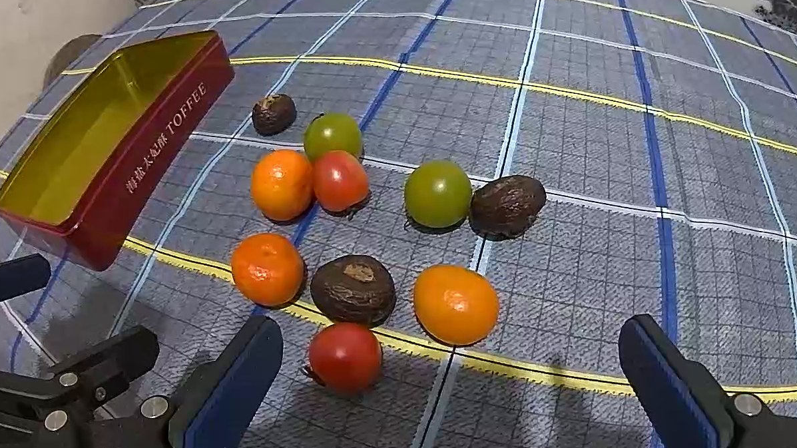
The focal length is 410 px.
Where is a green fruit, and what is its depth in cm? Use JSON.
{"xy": [437, 188], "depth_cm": 21.0}
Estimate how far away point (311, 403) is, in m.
0.167
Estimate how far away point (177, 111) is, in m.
0.276
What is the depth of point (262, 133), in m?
0.287
